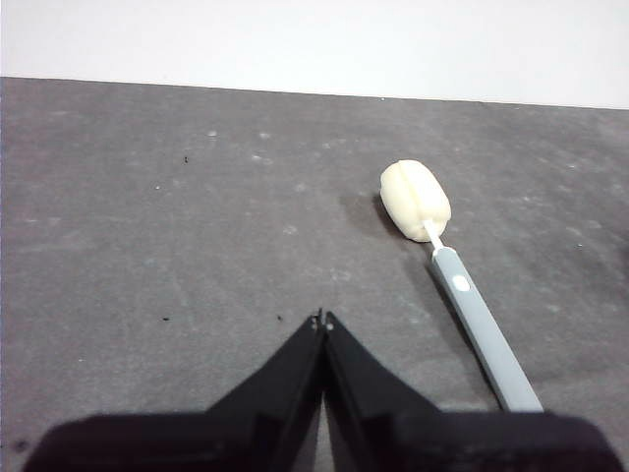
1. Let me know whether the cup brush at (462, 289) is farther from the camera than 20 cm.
Yes.
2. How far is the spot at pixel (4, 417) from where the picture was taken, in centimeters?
22.0 cm.
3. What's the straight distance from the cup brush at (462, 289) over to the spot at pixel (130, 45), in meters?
0.603 m.
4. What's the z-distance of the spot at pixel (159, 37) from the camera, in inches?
26.1 in.
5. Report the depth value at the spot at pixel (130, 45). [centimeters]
66.0 cm.
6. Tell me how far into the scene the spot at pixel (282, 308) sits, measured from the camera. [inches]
12.2 in.
